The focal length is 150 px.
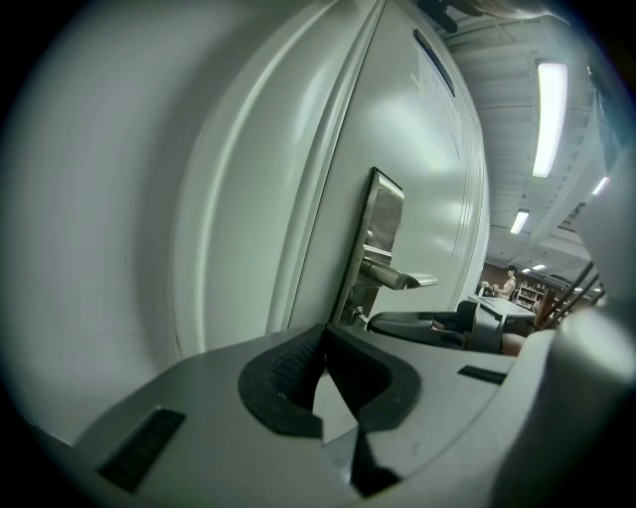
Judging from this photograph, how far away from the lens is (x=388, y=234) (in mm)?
198

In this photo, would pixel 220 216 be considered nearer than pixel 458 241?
Yes

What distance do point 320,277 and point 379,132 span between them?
0.692 ft

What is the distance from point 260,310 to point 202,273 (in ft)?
0.213

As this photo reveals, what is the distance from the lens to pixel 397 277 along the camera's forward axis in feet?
0.524

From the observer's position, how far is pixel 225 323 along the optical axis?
11.1 cm

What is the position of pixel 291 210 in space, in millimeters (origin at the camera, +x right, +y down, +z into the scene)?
(-26, -39, 132)

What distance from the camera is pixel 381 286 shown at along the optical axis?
8.35 inches

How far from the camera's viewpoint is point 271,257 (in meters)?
0.130

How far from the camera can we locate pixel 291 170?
4.62 inches

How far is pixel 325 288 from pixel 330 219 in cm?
8.2

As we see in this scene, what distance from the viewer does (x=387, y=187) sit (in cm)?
18.0

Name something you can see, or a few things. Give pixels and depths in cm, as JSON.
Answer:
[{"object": "handle", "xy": [397, 280], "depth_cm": 16.0}]

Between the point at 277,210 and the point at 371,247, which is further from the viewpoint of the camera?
the point at 371,247

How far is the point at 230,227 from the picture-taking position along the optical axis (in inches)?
3.85

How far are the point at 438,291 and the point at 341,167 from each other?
553mm

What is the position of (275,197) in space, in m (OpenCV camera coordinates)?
(-0.036, -0.045, 0.116)
